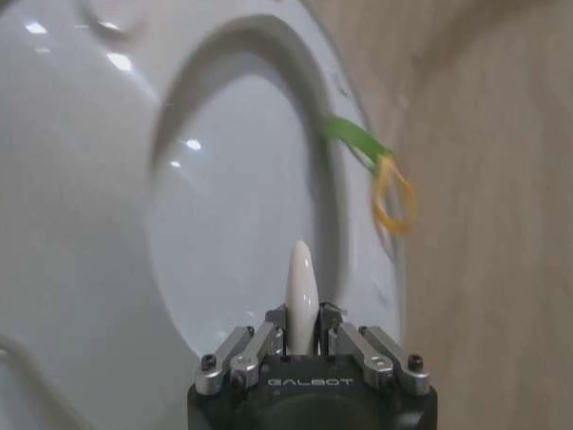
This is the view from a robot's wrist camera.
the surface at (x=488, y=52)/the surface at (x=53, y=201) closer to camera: The surface at (x=53, y=201)
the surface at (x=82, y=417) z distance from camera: 0.188m
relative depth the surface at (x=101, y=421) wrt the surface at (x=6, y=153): 0.026m
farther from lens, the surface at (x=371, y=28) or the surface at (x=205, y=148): The surface at (x=371, y=28)
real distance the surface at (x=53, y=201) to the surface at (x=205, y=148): 0.158m
